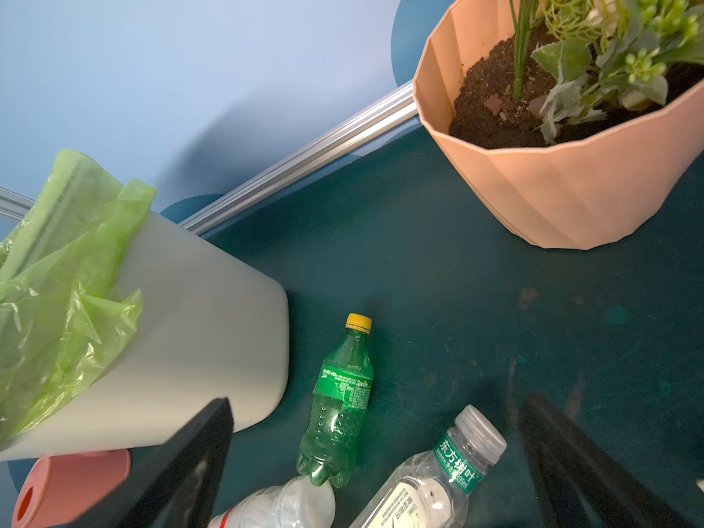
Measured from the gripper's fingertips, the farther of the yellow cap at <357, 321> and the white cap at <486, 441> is the yellow cap.
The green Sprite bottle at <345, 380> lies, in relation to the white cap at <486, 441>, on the left side of it in the image.
